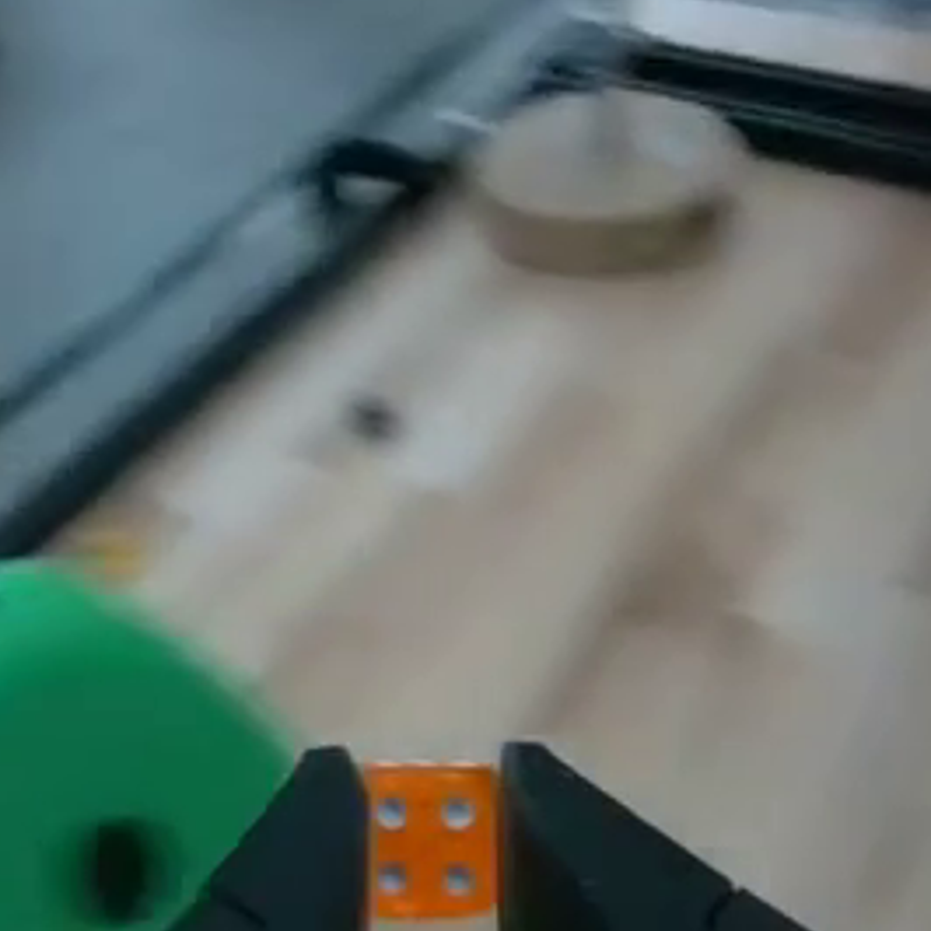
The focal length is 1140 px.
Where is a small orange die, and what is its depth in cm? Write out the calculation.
Position in the image: (425, 838)
Edge pixels: (434, 764), (434, 918)
Span in the image = 918 − 764 = 154 px
True span ≈ 1.4 cm
Depth = focal length × true span / span in the image = 1140 × 1.4 / 154 = 10.4 cm
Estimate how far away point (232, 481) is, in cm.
53.3
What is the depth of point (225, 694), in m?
0.19
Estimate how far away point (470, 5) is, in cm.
290.8
